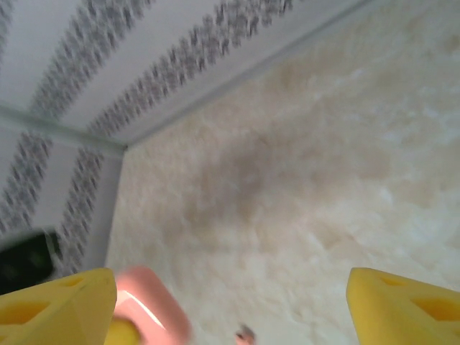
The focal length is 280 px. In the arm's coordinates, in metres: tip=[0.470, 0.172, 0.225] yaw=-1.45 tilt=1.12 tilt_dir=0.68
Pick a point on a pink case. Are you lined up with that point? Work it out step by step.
Pink case: pixel (146, 303)
Where the gripper would land if lowered vertically: (426, 291)
Error right in the image ~ -0.092 m
Error up in the image ~ -0.007 m
Image right, in the arm's axes = (cos(yaw), sin(yaw)) = (cos(-1.45), sin(-1.45)) = (0.121, -0.993)
Image up, in the arm's axes = (-sin(yaw), cos(yaw)) = (0.993, 0.121)
Move = error right * image right + error up * image up = -0.092 * (0.121, -0.993) + (-0.007) * (0.993, 0.121) = (-0.018, 0.091) m
New position = tip + move = (0.470, 0.172) + (-0.018, 0.091) = (0.452, 0.263) m
Length of the move = sqrt((-0.018)**2 + 0.091**2) = 0.093 m
Lined up (within 0.02 m)? 0.093 >= 0.02, so no
